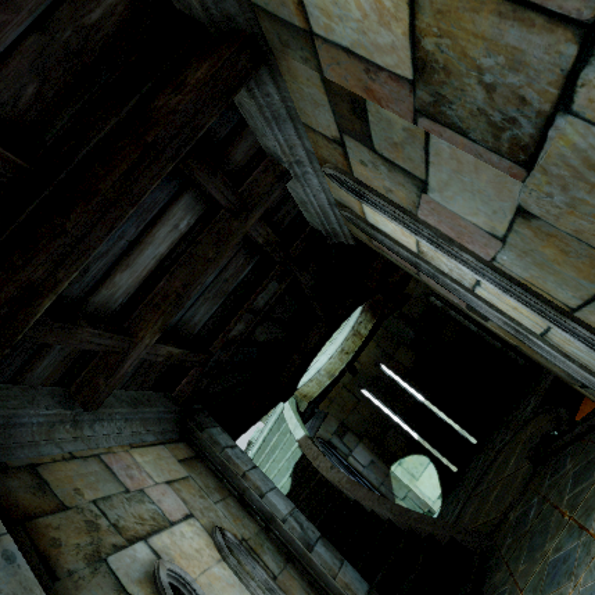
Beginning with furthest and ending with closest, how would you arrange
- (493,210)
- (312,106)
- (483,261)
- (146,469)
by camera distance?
(146,469), (483,261), (312,106), (493,210)

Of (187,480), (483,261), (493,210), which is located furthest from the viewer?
(187,480)

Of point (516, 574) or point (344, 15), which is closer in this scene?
point (344, 15)

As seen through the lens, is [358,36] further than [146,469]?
No

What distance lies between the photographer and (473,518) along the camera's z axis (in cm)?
875

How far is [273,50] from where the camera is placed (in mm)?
2612

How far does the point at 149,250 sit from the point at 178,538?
2.41 meters

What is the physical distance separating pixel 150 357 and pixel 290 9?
140 inches

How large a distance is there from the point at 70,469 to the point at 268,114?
319 cm

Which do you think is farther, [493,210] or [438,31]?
[493,210]

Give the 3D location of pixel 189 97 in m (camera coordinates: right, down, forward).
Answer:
(-0.64, -1.19, 2.52)

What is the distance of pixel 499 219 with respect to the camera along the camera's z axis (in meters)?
2.52

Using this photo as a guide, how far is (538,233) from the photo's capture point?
2.35 m

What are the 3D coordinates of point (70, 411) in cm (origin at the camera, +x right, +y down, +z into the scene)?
(-194, 94, 401)

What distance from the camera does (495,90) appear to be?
1.61 metres

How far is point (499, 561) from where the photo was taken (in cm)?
621

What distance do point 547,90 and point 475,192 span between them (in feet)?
3.31

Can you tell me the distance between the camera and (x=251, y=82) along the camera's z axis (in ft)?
9.89

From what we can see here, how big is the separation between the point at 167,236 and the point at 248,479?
3138 mm

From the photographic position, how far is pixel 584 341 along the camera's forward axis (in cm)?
321

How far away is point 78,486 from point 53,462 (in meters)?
0.27

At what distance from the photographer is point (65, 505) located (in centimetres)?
337

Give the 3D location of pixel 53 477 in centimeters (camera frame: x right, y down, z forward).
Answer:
(-178, 129, 351)
